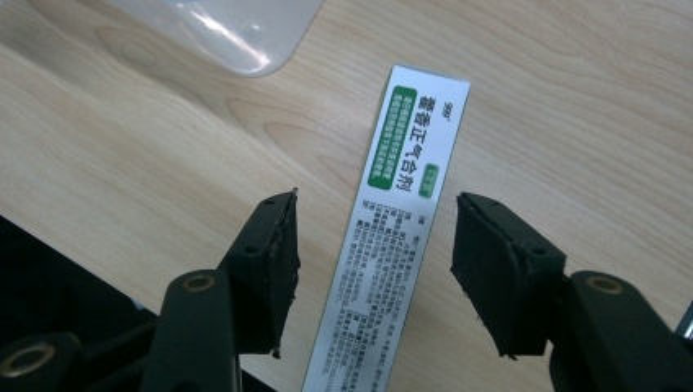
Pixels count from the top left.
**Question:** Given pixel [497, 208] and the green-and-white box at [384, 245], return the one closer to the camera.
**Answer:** pixel [497, 208]

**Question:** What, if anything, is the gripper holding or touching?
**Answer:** The gripper does not appear to be holding or touching anything.

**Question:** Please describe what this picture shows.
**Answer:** The picture shows a long, narrow white box with green panels and Chinese text lying on a light wood-grain surface, with two black gripper fingers in the foreground and part of a clear plastic object at the top.

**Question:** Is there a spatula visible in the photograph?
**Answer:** No, there is no spatula visible in the photograph.

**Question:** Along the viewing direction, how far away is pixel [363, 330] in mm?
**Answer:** roughly 116 millimetres

